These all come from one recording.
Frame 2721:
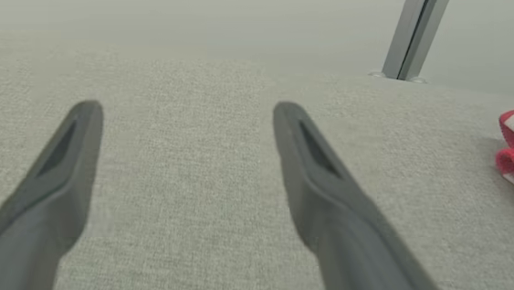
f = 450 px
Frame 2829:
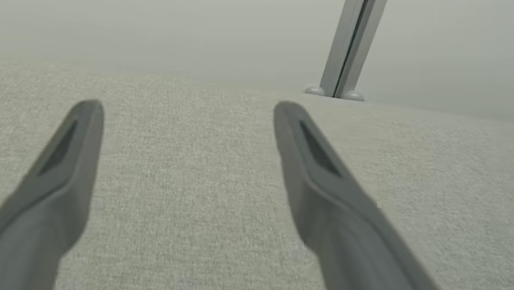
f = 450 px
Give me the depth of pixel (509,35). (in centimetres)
The camera is 78.6 cm from pixel (509,35).
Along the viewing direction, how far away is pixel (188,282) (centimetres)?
Pixel (188,282) sits about 24.8 cm away.
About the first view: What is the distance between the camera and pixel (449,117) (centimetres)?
42.1 cm from the camera.
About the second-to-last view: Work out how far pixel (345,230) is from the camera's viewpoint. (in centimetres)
Depth: 7.5 cm.
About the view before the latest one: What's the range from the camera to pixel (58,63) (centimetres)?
The camera is 39.9 cm from pixel (58,63).
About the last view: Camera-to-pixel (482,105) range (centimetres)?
Pixel (482,105) sits about 86.0 cm away.
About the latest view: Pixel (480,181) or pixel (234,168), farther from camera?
Pixel (480,181) is deeper.
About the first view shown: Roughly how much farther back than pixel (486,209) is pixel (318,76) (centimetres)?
Looks like 15.0 cm.
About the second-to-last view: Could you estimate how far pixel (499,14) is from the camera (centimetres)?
Maybe 74.4 cm.
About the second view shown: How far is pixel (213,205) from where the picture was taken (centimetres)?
29.8 cm or so.
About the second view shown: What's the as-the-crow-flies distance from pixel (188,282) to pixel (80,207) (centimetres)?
Close to 17.6 cm.
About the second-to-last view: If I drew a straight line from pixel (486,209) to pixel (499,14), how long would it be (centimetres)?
Around 55.5 cm.
